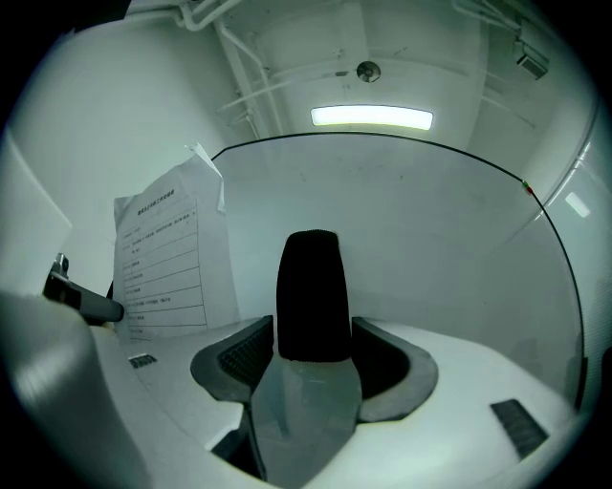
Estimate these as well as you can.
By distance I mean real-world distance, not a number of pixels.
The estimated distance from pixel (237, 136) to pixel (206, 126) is 0.5 meters.
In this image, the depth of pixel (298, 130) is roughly 1.8 meters.
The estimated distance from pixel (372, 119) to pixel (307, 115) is 1.0 meters.
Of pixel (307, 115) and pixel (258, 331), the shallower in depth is pixel (258, 331).
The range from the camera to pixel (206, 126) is 1.2 meters.
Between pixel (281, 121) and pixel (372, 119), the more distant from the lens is pixel (281, 121).
